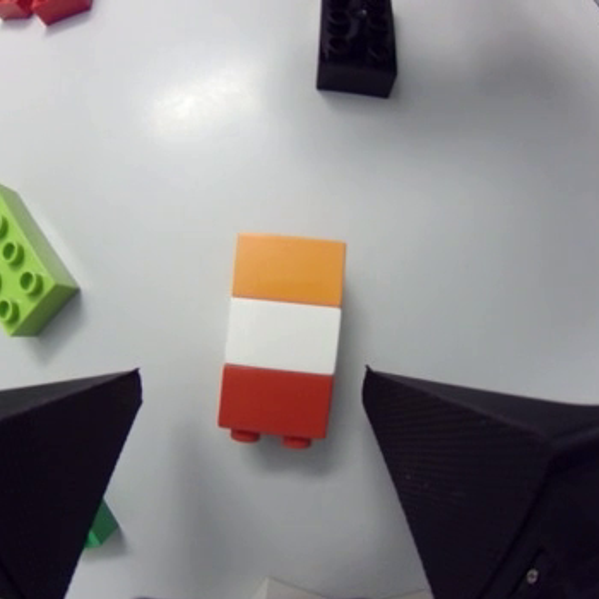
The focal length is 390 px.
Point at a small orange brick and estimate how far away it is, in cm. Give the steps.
Position in the image: (288, 267)
Endpoints: (236, 264), (343, 274)
Size in the image = sqrt((343 - 236)^2 + (274 - 264)^2) = 107 px
Physical size ≈ 3.1 cm
Distance from the camera = focal length * physical size / size in the image = 390 * 3.1 / 107 = 11.3 cm
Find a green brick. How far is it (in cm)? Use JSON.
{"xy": [24, 281], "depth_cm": 13.1}
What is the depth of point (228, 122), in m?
0.150
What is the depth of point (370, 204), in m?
0.140
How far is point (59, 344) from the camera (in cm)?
14.7
